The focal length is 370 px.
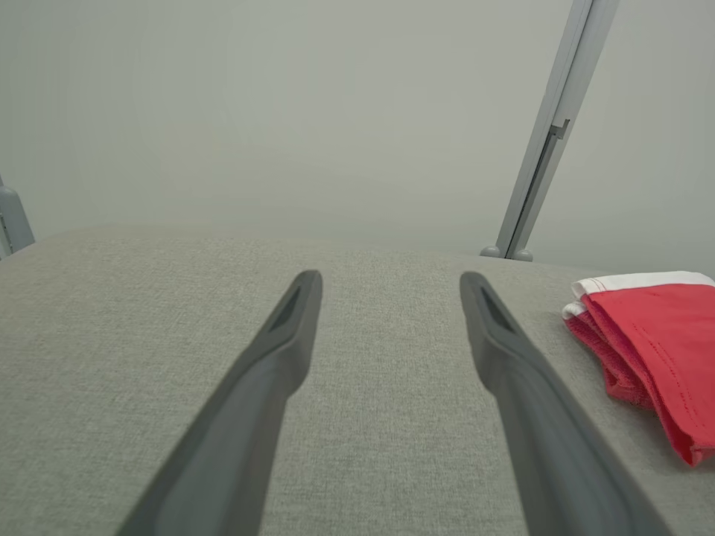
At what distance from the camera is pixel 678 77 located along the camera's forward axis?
0.52 meters

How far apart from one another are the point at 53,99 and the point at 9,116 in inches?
4.04

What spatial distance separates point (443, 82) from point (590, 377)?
504 mm

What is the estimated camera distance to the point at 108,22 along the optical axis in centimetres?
58.7

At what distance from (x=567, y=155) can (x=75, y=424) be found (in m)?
0.72

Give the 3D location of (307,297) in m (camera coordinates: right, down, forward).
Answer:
(-0.012, 0.007, 0.095)

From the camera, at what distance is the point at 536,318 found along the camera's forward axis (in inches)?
12.40

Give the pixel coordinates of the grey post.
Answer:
[552, 126]

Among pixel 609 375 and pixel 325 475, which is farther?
pixel 609 375

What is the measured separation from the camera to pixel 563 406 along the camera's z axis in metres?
0.06

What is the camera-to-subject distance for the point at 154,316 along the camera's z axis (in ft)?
0.96

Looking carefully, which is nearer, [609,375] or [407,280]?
[609,375]

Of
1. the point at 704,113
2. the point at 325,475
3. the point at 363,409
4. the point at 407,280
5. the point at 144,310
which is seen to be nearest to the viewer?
the point at 325,475

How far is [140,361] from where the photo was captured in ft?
0.84

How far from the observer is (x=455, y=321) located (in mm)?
301

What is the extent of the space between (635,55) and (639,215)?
0.30 metres

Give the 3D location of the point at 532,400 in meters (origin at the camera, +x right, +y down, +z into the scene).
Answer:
(0.032, 0.024, 0.064)

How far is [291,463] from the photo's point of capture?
20.0 centimetres
